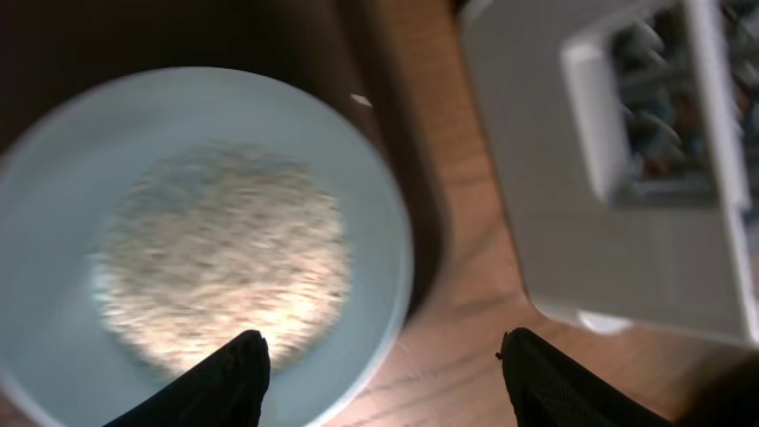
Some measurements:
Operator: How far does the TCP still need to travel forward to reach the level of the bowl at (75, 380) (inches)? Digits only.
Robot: 0.4
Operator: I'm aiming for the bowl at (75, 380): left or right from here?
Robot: left
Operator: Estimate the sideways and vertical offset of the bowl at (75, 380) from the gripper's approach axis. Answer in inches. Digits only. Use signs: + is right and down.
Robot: -3.7, 1.0
